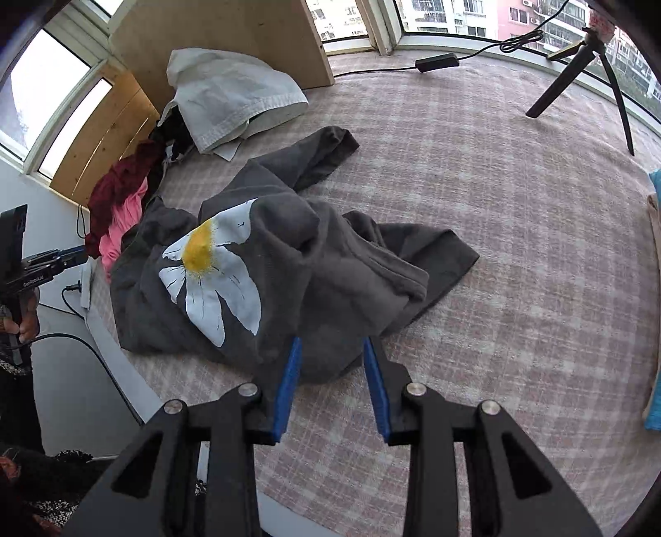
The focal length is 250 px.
**Question:** Estimate the distance between the camera and the spot at pixel (495, 336). (in centimeters)
**Answer:** 17.0 cm.

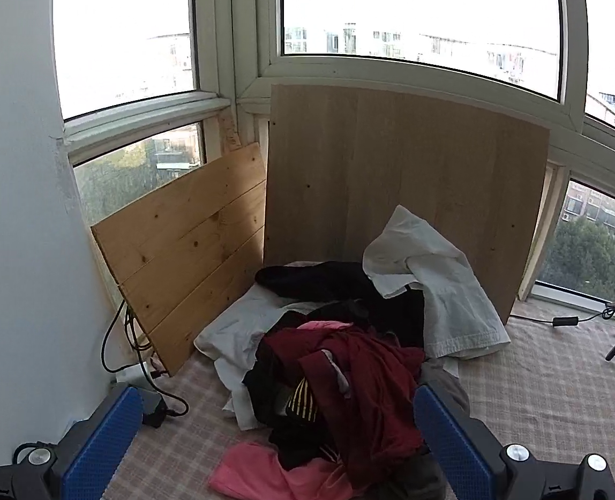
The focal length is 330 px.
**Question:** Estimate the distance between the camera and the spot at pixel (159, 338). (in centimeters)
**Answer:** 43.9 cm.

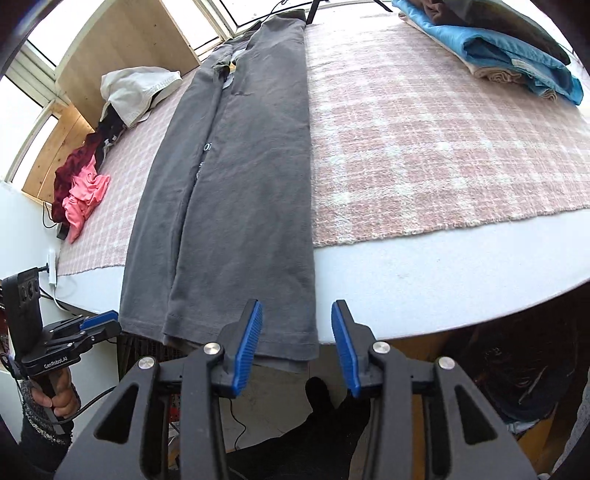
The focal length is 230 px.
**Question:** Estimate the distance between the camera and the spot at pixel (352, 98). (in centimeters)
**Answer:** 20.3 cm.

